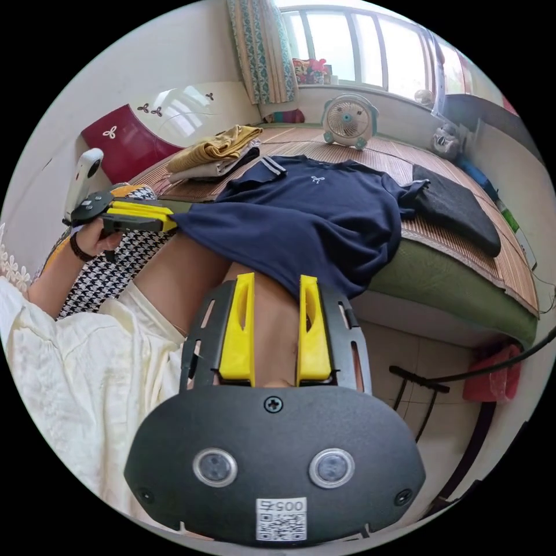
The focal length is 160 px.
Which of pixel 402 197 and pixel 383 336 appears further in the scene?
pixel 383 336

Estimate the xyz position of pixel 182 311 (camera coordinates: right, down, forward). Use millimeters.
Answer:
(-182, 57, 270)

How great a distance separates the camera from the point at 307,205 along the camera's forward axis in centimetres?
39.9

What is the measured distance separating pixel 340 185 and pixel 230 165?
1.397 feet

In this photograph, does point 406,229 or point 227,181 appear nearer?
point 406,229

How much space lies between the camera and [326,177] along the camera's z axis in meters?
0.471

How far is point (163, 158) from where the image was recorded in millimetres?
739

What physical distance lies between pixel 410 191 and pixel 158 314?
665mm

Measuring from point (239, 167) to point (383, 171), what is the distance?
1.942 feet

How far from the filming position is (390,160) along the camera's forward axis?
56.5 centimetres

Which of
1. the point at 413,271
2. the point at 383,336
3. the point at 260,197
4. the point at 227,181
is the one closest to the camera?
the point at 413,271

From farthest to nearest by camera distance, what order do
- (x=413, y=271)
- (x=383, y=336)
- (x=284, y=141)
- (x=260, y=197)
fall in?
(x=284, y=141)
(x=383, y=336)
(x=260, y=197)
(x=413, y=271)

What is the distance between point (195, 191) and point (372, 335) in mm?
1042

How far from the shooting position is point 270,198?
0.440 meters

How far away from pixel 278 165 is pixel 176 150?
3.110 ft

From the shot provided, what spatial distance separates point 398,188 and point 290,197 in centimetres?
37.1

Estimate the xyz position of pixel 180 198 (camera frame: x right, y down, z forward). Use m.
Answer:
(-0.409, -0.340, 0.548)

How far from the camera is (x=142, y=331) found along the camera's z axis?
196mm

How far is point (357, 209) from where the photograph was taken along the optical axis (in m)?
0.366

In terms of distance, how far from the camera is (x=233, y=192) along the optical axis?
0.463 m

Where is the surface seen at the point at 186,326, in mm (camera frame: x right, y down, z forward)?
(-178, 87, 273)

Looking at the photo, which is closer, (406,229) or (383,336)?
(406,229)

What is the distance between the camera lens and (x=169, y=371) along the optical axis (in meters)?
0.171
